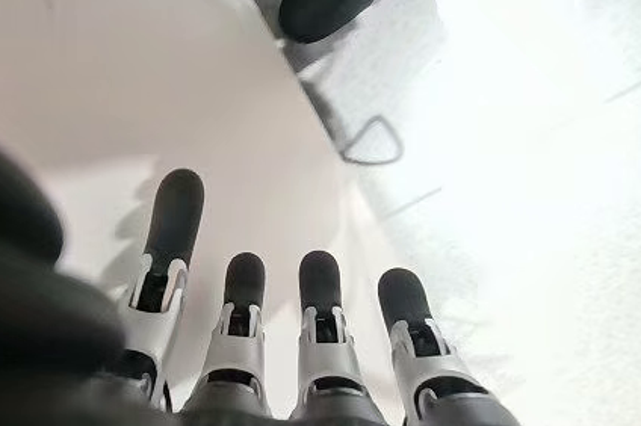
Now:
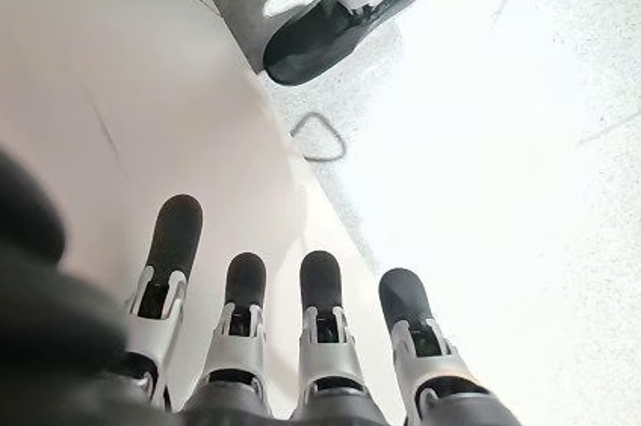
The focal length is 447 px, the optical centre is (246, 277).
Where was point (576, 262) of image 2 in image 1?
[609, 226]
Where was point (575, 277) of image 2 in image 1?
[607, 242]
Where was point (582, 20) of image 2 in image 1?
out of view
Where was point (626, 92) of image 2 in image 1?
out of view
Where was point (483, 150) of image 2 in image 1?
[508, 104]
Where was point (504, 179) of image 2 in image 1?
[530, 135]
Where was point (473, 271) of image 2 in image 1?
[495, 235]
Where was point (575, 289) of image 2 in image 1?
[607, 256]
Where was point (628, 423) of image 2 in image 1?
out of view
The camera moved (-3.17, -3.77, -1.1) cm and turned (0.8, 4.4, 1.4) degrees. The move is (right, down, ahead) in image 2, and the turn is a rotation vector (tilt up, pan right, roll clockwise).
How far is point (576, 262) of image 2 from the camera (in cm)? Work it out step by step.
Same point in image 1: (609, 226)
Lens distortion: small
With the camera's turn undone = (609, 226) rotated by (-0.8, -4.4, -1.4) degrees = (554, 227)
Disparity in y = 227 − 262 = -35 px
Pixels from centre = 227 − 277 = -50 px
Depth = (focal length × move down − pixels from centre × move ahead) / disparity = (447 × (-3.77) − (-50) × (-1.1)) / (-35) = (-1685.19 − 55) / (-35) = -1740.19 / (-35) = 49.7 cm
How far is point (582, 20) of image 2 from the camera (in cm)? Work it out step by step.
Same point in image 1: out of view, so can't triangulate
Depth ≈ 45.2 cm
